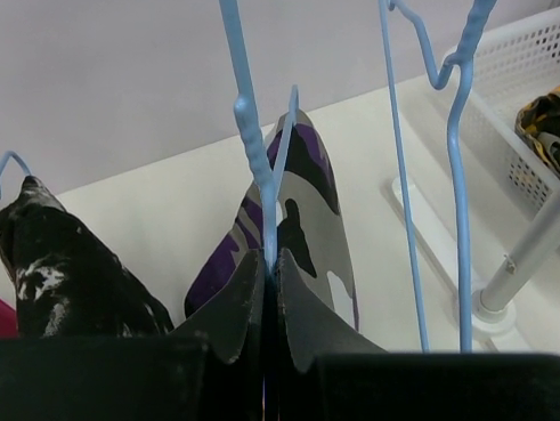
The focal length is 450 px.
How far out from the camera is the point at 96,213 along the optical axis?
60.4 centimetres

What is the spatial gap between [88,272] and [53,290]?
2.8cm

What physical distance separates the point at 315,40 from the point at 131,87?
0.238 meters

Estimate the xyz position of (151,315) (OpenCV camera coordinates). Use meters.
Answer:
(-0.108, 0.088, 0.372)

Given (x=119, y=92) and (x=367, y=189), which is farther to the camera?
(x=367, y=189)

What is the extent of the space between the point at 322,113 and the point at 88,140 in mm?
331

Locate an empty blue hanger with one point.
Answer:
(455, 158)

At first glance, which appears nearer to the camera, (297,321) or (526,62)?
(297,321)

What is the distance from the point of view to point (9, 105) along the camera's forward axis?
1.619 ft

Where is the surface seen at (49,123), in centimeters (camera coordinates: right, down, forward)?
(-28.2, -10.6, 53.1)

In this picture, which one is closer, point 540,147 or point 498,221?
point 540,147

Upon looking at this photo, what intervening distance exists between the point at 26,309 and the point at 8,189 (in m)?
0.414

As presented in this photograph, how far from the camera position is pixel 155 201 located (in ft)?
1.989

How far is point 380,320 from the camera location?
0.493 m

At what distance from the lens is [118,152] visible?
23.81 inches

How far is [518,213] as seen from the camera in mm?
547

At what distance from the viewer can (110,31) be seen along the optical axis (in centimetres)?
46.8

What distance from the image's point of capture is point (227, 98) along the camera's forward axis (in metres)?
0.596
